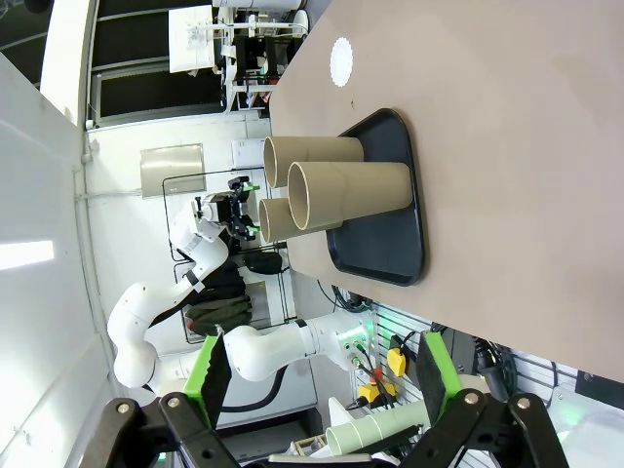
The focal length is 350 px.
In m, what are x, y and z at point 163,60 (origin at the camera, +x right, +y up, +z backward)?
(-1.882, 2.312, -3.741)

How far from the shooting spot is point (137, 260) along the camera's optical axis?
384.6 cm

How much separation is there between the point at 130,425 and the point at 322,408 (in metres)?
4.86

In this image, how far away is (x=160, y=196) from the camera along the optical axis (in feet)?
12.80

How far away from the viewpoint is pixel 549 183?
0.880 feet

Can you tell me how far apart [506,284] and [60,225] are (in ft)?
12.06

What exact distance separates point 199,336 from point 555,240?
4.35 m

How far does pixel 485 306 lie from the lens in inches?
14.62

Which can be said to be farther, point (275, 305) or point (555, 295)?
point (275, 305)

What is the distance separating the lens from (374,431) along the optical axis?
0.66 m

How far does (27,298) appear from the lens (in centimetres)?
202.4

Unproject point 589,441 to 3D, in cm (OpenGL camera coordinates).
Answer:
(35.7, -25.3, -30.5)

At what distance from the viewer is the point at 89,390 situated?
9.251 feet

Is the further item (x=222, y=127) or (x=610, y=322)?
(x=222, y=127)

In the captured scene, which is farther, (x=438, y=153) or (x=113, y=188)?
(x=113, y=188)

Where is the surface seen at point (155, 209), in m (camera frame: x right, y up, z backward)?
(-1.868, 0.433, -3.892)

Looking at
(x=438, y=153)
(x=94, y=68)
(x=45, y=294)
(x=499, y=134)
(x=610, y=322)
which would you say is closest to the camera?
(x=610, y=322)

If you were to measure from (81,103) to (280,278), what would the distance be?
3.27 metres

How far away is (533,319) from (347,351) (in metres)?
0.72

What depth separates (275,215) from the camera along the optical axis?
2.103 feet

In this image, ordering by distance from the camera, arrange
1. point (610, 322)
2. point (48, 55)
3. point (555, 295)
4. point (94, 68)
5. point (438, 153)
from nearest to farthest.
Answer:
point (610, 322) → point (555, 295) → point (438, 153) → point (48, 55) → point (94, 68)

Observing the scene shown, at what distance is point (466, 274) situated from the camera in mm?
398

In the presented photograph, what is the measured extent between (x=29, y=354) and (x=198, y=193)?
2672mm
